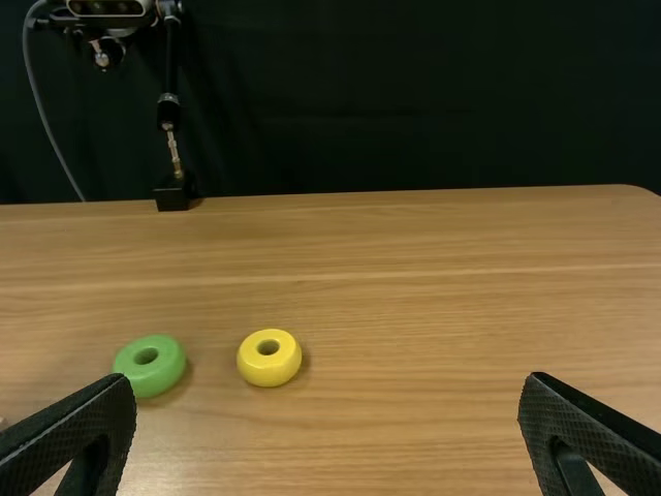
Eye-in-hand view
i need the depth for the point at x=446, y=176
72.7 cm.
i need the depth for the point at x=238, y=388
30.1 cm.
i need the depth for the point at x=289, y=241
49.6 cm.
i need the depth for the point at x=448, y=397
28.6 cm.
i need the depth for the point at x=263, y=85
65.8 cm.
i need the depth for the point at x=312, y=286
41.0 cm.
